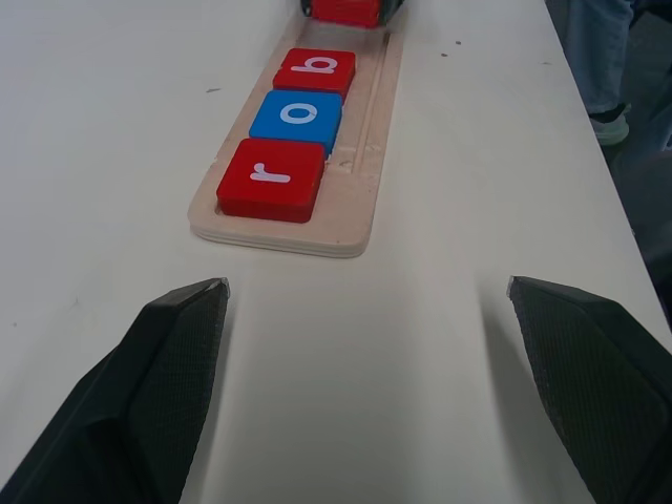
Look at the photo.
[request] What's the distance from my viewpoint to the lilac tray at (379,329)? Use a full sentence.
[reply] I can't find the lilac tray in this picture.
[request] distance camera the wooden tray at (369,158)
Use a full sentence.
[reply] Measured from the camera, the wooden tray at (369,158) is 15.0 centimetres away.
